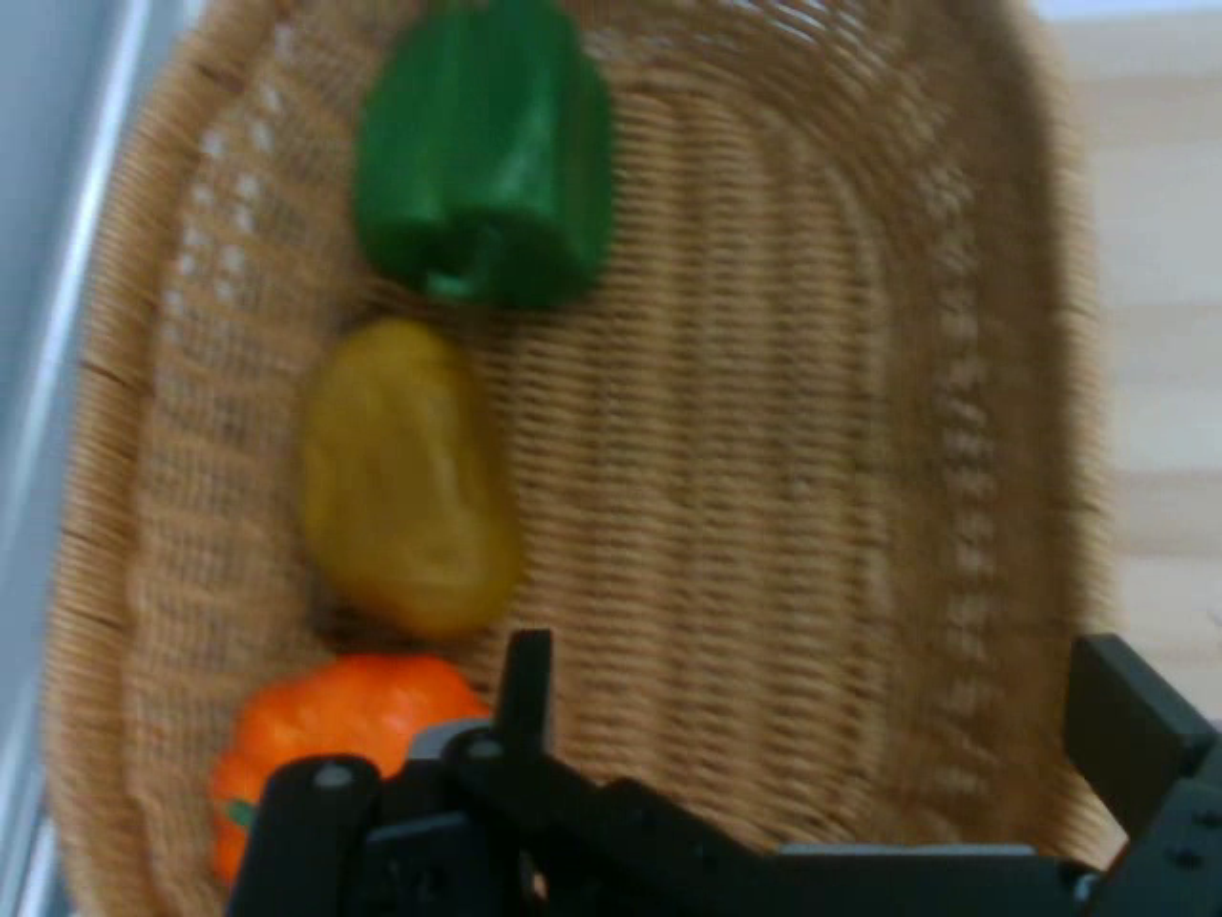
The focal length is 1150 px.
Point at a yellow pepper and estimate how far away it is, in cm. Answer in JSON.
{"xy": [405, 478], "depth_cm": 31.5}
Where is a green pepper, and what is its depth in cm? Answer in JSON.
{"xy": [489, 163], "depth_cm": 31.4}
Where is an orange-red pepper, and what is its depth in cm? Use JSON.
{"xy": [335, 738], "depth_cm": 30.9}
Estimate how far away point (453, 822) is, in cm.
12.1
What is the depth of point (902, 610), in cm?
32.5
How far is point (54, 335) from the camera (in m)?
0.494
